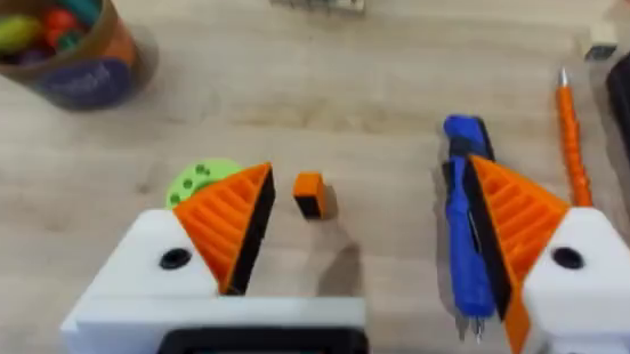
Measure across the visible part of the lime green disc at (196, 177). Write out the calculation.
True size ≈ 6.9 cm
Opposite edges: (167, 194), (229, 160)
Size in the image = √((229 − 167)² + (194 − 160)²) = 71 px
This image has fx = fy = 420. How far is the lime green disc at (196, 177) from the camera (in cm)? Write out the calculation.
Depth = focal length × true size / size in the image = 420 × 6.9 / 71 = 40.8 cm
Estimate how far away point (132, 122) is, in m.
0.48
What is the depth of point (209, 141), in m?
0.47
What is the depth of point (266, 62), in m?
0.52
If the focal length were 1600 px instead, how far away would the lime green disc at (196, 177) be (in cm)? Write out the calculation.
Depth = focal length × true size / size in the image = 1600 × 6.9 / 71 = 155.5 cm
